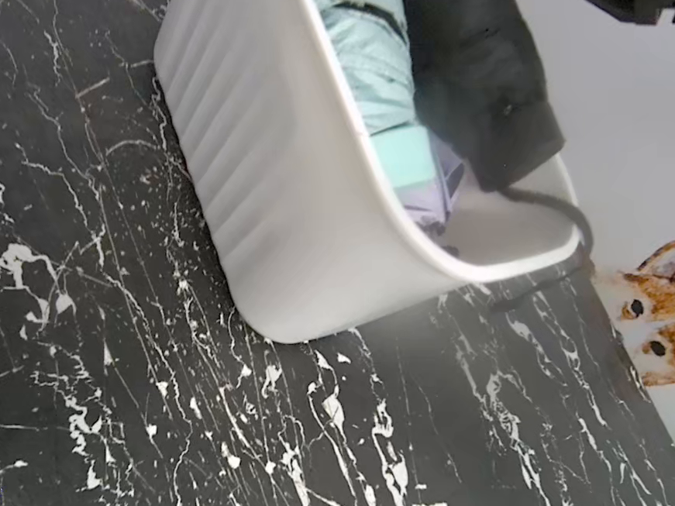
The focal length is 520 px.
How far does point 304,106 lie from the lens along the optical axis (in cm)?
22.7

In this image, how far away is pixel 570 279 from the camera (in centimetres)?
59.7

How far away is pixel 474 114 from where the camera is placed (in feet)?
0.921

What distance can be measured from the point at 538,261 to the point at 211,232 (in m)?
0.176

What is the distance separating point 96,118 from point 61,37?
0.168 feet

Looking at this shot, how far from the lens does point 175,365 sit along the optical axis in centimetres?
25.9

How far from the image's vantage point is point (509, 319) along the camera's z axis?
1.599ft

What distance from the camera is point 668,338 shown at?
2.116 feet

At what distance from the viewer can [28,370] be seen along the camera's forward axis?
0.690 feet

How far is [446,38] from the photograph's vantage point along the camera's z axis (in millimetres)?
274

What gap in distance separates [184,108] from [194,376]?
0.147m

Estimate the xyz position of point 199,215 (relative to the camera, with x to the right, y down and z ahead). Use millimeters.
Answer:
(-86, -21, 311)

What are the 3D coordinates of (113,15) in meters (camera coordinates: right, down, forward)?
(-0.145, -0.140, 0.330)

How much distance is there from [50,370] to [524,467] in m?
0.357

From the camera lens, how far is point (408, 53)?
0.257 metres

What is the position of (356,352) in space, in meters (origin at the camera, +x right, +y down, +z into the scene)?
(0.010, 0.063, 0.351)

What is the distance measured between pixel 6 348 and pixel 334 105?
171 mm

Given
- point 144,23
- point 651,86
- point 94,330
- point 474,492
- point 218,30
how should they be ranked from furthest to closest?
point 651,86
point 474,492
point 144,23
point 218,30
point 94,330

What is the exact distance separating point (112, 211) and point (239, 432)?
0.436 ft

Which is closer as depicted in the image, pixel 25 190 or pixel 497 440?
pixel 25 190

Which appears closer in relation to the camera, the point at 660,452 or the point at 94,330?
the point at 94,330

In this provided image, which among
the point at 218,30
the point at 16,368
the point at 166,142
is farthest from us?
the point at 166,142

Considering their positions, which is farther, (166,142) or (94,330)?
(166,142)
